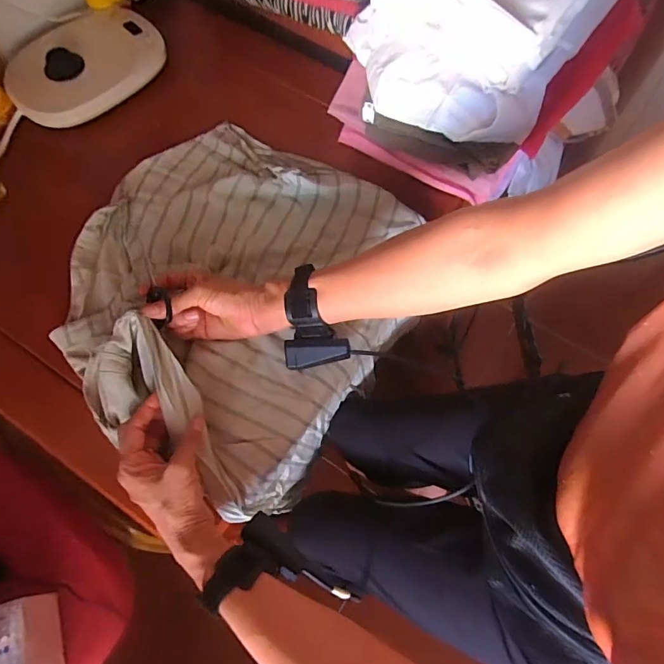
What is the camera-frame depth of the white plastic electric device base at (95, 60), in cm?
63.7
